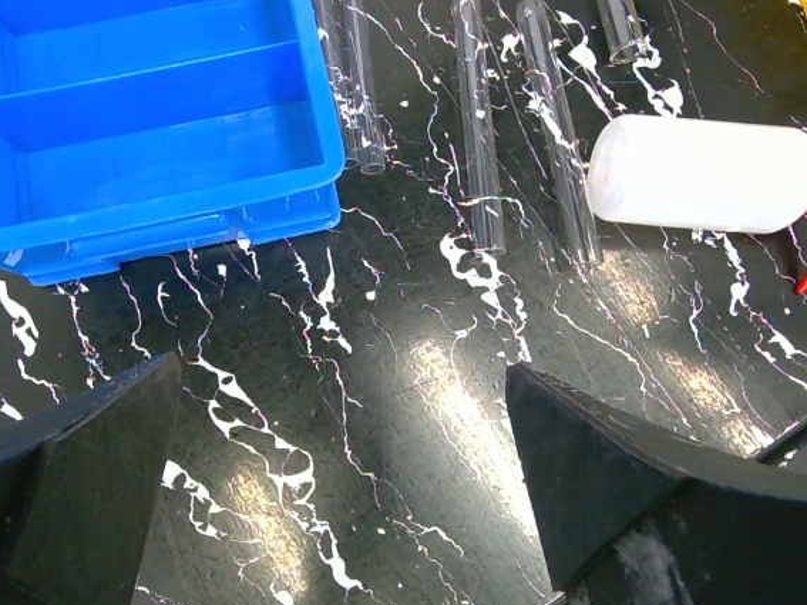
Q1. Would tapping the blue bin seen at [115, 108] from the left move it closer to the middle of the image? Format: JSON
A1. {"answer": "yes"}

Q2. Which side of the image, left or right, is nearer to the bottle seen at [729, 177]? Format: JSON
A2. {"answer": "right"}

